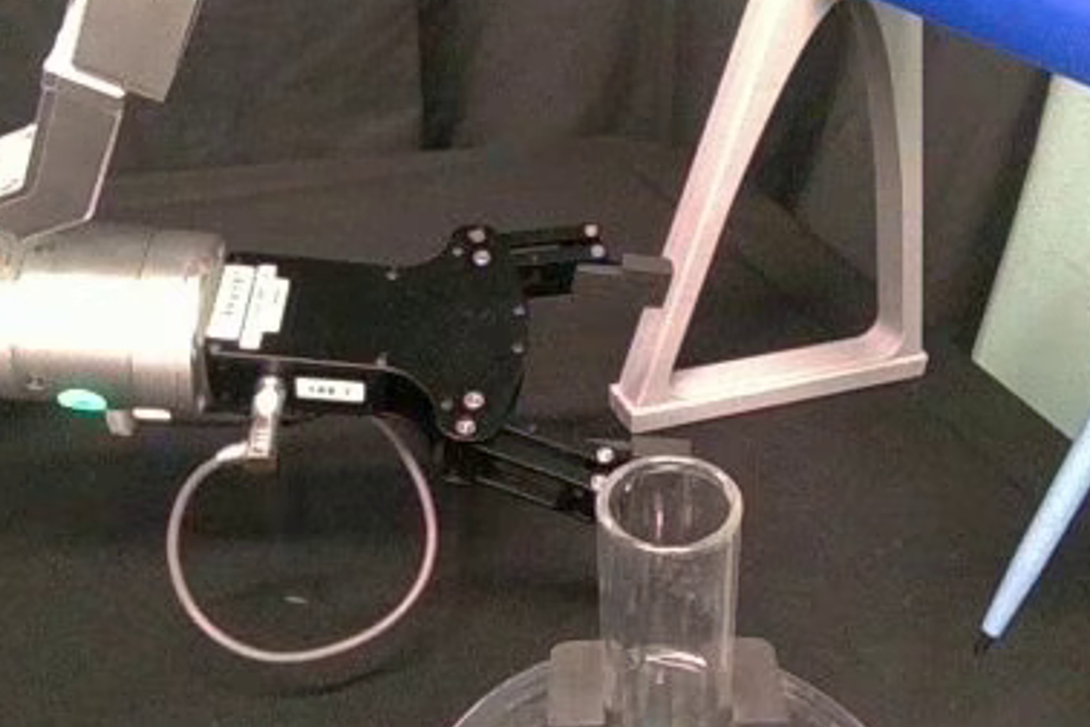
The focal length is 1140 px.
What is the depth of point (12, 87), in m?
0.712
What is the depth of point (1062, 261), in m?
0.918
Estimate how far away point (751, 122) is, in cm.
46.4
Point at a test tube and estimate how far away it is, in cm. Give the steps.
Location: (667, 506)
Endpoints: (606, 682), (730, 682)
Apparent span = 730 − 606 = 124 px
Actual span ≈ 1.5 cm
Distance from the camera = focal length × actual span ÷ apparent span = 1140 × 1.5 ÷ 124 = 13.8 cm
